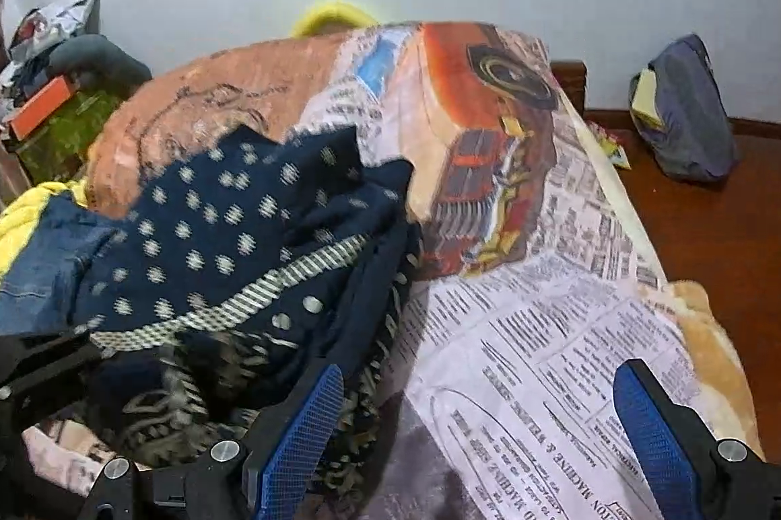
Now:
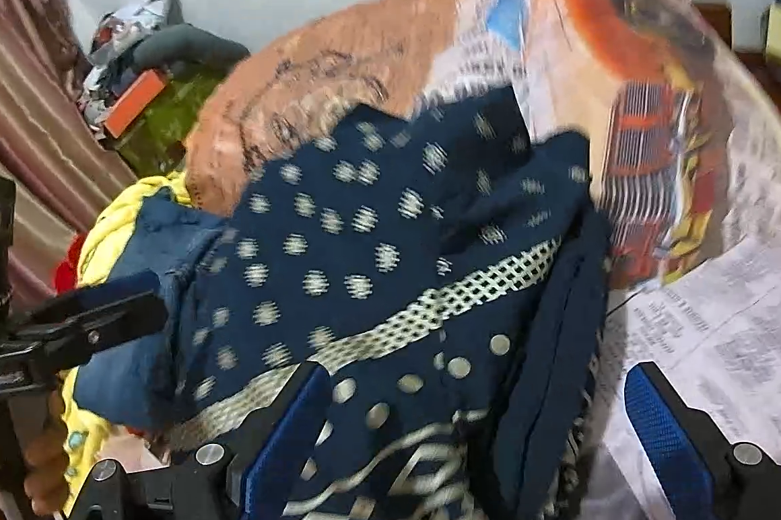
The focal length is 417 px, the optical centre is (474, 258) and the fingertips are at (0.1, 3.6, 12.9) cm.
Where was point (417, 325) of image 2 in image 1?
[262, 295]
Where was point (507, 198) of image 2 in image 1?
[336, 210]
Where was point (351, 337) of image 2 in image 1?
[217, 302]
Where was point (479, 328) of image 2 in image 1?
[300, 295]
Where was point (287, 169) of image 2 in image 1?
[184, 170]
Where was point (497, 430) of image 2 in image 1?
[305, 367]
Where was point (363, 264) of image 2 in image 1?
[229, 248]
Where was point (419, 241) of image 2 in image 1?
[269, 234]
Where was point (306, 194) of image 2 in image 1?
[195, 191]
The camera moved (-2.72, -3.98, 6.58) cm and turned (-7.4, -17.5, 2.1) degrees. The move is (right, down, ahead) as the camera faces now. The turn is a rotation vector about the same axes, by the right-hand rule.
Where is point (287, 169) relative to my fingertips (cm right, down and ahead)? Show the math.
In image 1: (184, 170)
Lens distortion: too large to triangulate
Depth ≈ 20.5 cm
Right of the camera ≈ -10.1 cm
Down from the camera ≈ -4.8 cm
Offset = (right, down, depth) - fingertips = (-10.1, -4.8, 20.5) - (0.1, 3.6, 12.9) = (-10.2, -8.4, 7.6) cm
Between the fingers? no
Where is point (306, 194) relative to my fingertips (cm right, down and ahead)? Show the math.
In image 1: (195, 191)
Lens distortion: too large to triangulate
Depth ≈ 19.7 cm
Right of the camera ≈ -8.5 cm
Down from the camera ≈ -3.3 cm
Offset = (right, down, depth) - fingertips = (-8.5, -3.3, 19.7) - (0.1, 3.6, 12.9) = (-8.6, -6.9, 6.8) cm
Between the fingers? no
